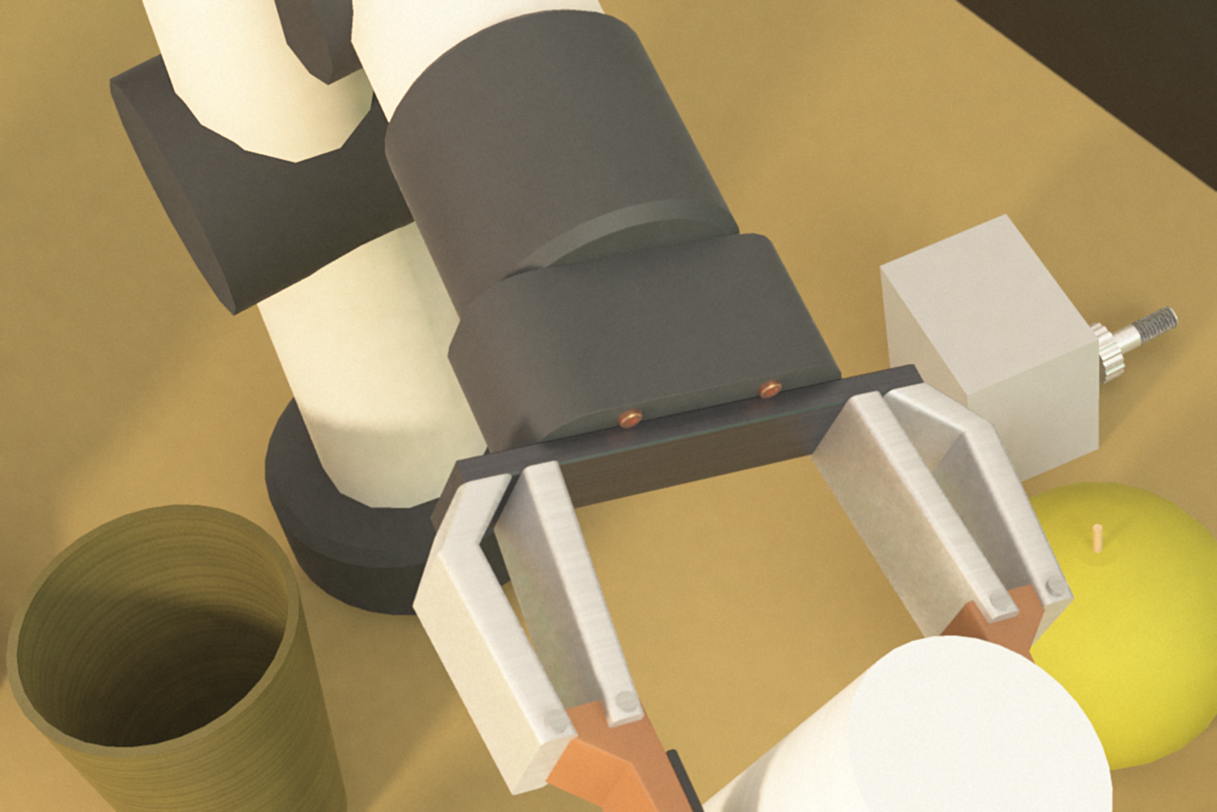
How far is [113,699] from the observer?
732 millimetres

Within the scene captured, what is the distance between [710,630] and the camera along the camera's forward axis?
780mm

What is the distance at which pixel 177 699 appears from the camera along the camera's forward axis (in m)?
0.753

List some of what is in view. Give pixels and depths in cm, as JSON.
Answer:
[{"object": "bolt", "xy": [1129, 340], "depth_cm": 81.0}, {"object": "cup", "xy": [175, 664], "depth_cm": 74.5}]

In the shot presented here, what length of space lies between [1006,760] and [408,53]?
210 millimetres

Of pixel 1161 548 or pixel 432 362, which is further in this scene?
pixel 432 362

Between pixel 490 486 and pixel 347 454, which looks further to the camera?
pixel 347 454

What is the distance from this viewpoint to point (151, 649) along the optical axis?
2.417 ft

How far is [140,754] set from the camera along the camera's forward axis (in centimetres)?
65.4

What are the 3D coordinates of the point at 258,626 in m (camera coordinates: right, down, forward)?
(-0.104, 0.065, 0.732)

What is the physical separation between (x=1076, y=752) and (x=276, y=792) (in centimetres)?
30.5

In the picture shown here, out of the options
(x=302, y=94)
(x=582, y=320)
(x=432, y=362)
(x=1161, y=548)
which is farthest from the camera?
(x=432, y=362)

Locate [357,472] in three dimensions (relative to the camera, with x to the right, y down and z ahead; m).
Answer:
(-0.078, 0.021, 0.773)

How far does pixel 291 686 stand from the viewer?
0.676 metres

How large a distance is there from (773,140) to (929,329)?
0.531 ft

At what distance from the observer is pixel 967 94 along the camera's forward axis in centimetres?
90.9

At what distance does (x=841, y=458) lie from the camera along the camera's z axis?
0.539 metres

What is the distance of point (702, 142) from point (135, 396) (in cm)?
22.6
